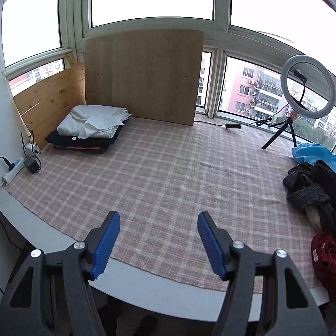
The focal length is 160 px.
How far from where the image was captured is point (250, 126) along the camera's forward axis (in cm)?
66.1

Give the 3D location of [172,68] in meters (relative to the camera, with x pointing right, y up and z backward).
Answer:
(0.020, 0.369, -0.509)

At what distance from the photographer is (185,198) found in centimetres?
37.9

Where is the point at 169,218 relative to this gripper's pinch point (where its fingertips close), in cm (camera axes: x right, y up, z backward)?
(1.0, -7.2, -21.1)

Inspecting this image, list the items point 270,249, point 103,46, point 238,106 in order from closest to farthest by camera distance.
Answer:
point 270,249 < point 103,46 < point 238,106

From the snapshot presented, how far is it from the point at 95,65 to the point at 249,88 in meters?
0.69

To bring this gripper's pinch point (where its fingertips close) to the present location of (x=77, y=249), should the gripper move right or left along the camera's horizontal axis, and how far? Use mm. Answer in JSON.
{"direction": "left", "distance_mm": 41}

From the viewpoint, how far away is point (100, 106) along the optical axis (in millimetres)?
574

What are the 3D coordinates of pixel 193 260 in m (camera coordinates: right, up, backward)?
(0.053, -0.182, -0.274)

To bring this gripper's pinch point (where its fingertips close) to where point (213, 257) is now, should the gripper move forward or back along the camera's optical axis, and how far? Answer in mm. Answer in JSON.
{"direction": "back", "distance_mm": 49}

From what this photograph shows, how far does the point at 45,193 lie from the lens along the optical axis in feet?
1.18

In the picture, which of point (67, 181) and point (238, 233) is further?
point (67, 181)

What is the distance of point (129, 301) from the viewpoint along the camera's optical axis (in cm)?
20.8

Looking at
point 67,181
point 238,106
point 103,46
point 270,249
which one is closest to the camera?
point 270,249

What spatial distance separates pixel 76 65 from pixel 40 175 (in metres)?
0.57

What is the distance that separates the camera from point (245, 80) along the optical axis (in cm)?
55.1

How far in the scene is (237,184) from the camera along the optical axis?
41.9 centimetres

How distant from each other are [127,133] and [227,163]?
36.6 centimetres

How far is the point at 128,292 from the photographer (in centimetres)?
22.2

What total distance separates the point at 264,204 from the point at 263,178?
0.334ft

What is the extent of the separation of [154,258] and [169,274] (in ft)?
0.14

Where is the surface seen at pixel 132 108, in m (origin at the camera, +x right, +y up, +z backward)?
(-0.148, 0.256, -0.637)

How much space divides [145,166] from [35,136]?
1.558 feet

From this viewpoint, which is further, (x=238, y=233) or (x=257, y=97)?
(x=257, y=97)

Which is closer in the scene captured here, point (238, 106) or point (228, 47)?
point (228, 47)

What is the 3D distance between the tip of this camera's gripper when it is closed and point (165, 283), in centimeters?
20.7

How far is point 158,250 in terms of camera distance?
28.8 cm
